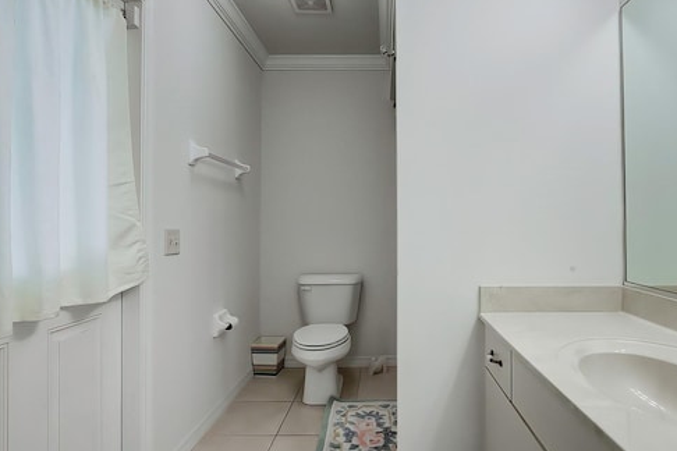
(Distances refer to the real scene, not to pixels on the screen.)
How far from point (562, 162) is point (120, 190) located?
5.19ft

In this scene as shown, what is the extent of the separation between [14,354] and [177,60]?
1.25m

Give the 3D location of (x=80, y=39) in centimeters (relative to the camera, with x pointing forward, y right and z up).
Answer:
(122, -80, 59)

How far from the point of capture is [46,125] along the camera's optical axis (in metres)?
1.11

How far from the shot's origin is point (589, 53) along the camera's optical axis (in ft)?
3.91

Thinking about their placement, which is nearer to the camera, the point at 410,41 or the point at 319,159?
the point at 410,41

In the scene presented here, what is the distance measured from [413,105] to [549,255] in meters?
0.74

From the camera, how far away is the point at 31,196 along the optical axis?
107 cm

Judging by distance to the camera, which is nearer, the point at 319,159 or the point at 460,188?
the point at 460,188

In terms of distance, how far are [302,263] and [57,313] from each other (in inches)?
69.5

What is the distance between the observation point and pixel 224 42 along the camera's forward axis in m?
2.19

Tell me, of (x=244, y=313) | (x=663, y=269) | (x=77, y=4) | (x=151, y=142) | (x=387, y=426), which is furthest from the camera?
(x=244, y=313)

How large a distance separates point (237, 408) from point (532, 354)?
1.89 meters

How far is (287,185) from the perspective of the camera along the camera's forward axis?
284 centimetres

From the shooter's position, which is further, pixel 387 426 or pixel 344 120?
pixel 344 120

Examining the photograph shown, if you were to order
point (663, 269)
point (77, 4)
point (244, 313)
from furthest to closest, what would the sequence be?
1. point (244, 313)
2. point (77, 4)
3. point (663, 269)

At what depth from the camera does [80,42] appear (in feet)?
4.01

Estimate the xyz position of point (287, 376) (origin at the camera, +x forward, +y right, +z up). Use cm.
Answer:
(263, -34, -107)

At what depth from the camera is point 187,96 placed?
177cm

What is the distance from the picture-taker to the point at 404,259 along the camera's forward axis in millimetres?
1272

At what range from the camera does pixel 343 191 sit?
2795 mm

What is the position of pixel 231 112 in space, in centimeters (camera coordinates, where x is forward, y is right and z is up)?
(229, -64, 71)

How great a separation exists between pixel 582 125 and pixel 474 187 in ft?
1.51
